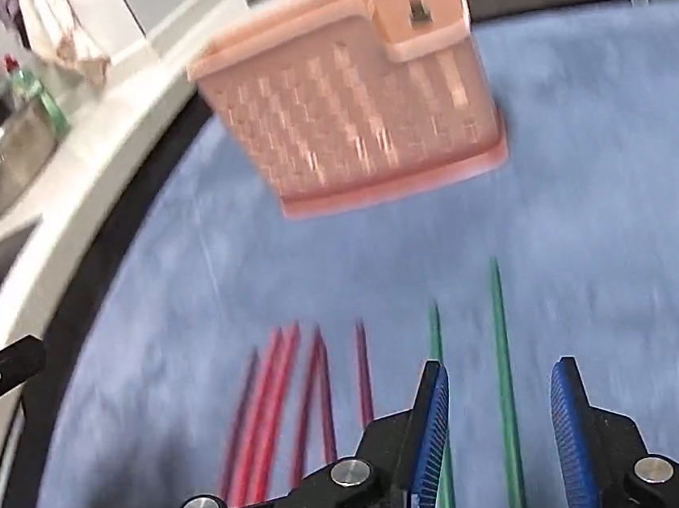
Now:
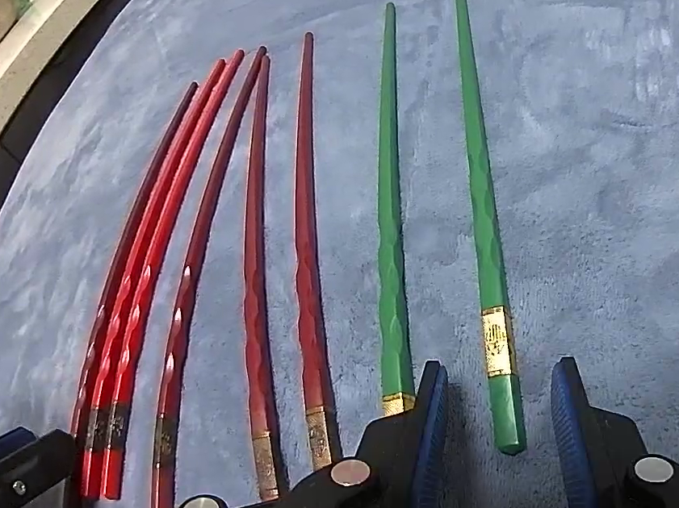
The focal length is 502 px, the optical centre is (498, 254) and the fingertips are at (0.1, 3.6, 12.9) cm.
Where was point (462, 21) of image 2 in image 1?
[500, 343]
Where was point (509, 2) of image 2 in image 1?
[542, 321]
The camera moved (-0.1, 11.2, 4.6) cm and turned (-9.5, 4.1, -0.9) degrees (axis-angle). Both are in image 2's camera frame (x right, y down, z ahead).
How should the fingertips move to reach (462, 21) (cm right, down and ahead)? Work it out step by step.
Match in image 1: (500, 343)
Lens distortion: too large to triangulate
Depth by eye ≈ 21.6 cm
Right of the camera ≈ -1.7 cm
Down from the camera ≈ -10.9 cm
Offset = (right, down, depth) - fingertips = (-1.7, -10.9, 21.6) - (0.1, 3.6, 12.9) = (-1.8, -14.5, 8.7) cm
Between the fingers? no
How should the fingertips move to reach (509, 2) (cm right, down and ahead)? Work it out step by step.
Match in image 1: (542, 321)
Lens distortion: too large to triangulate
Depth by eye ≈ 22.0 cm
Right of the camera ≈ 0.5 cm
Down from the camera ≈ -12.2 cm
Offset = (right, down, depth) - fingertips = (0.5, -12.2, 22.0) - (0.1, 3.6, 12.9) = (0.4, -15.8, 9.1) cm
Between the fingers? no
